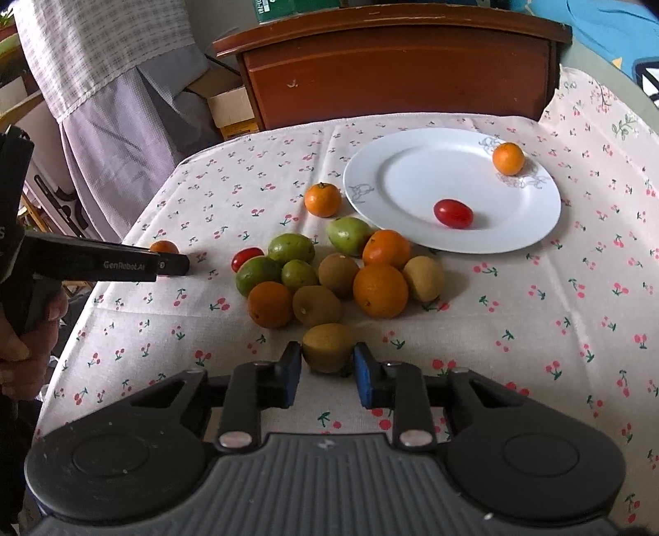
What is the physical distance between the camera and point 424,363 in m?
0.159

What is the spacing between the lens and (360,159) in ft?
0.955

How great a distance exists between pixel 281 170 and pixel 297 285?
197mm

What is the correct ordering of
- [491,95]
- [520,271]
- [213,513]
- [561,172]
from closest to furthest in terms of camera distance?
[213,513], [520,271], [561,172], [491,95]

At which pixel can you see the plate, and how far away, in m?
(531, 230), 0.194 m

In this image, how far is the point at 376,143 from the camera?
309mm

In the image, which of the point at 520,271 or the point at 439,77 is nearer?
the point at 520,271

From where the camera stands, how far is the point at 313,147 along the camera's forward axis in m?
0.360

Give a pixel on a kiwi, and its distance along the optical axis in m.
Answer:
(328, 346), 0.136 m

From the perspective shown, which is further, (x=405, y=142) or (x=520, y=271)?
(x=405, y=142)

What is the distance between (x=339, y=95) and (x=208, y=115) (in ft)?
1.045

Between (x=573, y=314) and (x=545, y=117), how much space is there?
0.324 metres

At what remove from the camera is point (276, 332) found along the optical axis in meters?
0.193

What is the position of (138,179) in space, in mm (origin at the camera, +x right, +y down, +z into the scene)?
(-397, -208, 538)

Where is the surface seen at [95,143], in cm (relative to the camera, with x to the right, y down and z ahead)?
(-47.3, -27.4, 45.2)

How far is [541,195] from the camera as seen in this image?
0.217 meters

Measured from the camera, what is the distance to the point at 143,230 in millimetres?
318

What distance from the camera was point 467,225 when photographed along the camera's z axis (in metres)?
0.209

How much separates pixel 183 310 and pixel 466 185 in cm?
26.6
